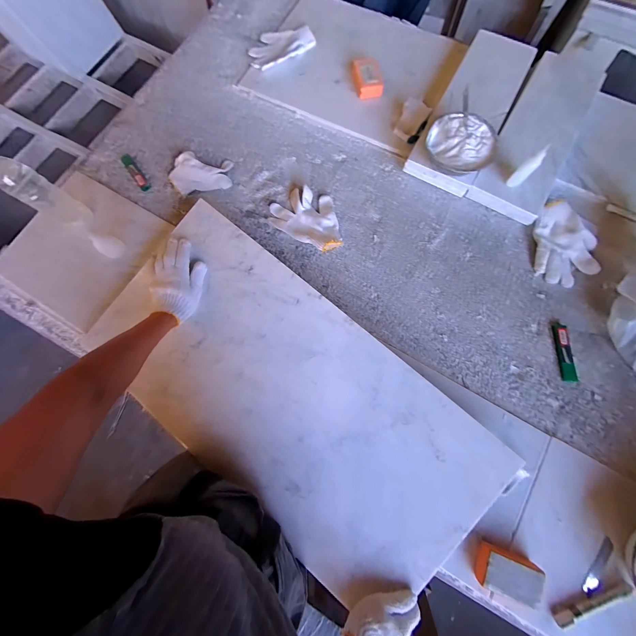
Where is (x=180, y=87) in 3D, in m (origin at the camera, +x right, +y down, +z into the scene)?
(-0.373, -0.625, 0.726)

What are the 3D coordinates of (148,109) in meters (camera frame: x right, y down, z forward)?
(-0.457, -0.561, 0.723)

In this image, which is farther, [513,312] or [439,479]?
[513,312]

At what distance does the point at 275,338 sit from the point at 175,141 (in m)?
0.597

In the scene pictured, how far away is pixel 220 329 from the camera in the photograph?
21.04 inches

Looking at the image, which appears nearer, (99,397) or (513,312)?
(99,397)

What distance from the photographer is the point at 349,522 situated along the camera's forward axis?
488 millimetres

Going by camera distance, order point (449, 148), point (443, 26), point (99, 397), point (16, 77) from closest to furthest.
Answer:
point (99, 397)
point (449, 148)
point (443, 26)
point (16, 77)

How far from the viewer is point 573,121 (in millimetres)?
634

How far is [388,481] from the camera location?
1.603 feet

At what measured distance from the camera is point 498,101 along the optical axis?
62.9cm

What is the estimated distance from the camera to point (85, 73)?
1.599 m

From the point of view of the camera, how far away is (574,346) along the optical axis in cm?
55.6

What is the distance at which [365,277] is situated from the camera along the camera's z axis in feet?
1.984

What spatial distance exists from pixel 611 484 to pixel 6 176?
49.29 inches

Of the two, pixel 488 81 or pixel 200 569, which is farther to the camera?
pixel 488 81

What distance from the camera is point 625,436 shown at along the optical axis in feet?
1.670

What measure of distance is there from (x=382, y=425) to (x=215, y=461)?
33.7 centimetres

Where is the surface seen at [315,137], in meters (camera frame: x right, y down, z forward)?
(-0.006, -0.461, 0.686)

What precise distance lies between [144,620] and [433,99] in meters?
1.018

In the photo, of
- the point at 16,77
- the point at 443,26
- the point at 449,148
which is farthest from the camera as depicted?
the point at 16,77

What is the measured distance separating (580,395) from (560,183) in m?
0.484

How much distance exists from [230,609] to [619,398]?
2.445 ft
